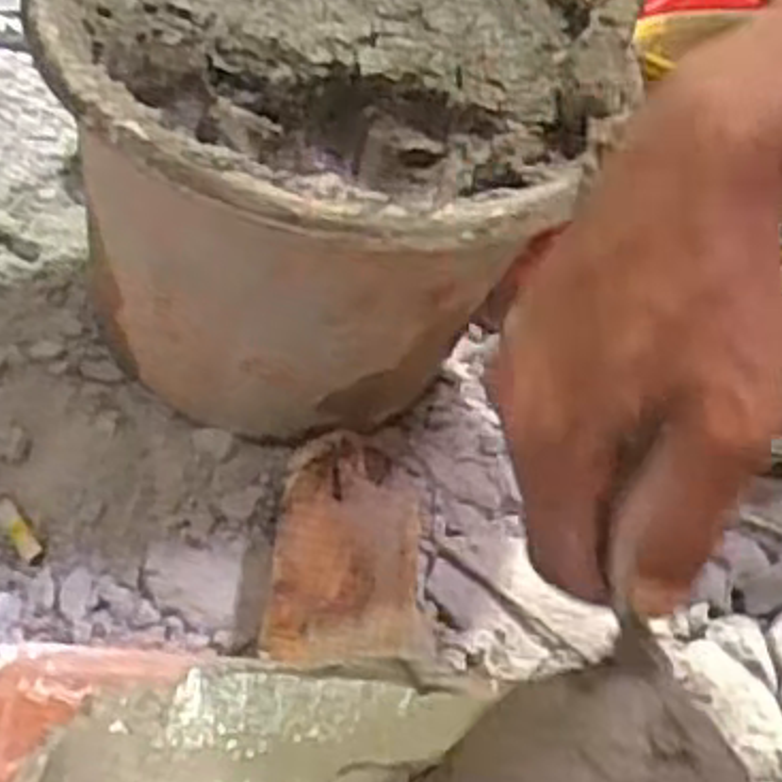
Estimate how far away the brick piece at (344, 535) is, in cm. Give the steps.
Endpoints: (344, 434), (344, 660)
Actual size ≈ 9.7 cm
Size in pixels = 660 - 434 = 226 px
Focal length ≈ 1270 px
Distance from the camera = focal length × actual size / size in pixels = 1270 × 9.7 / 226 = 54.5 cm
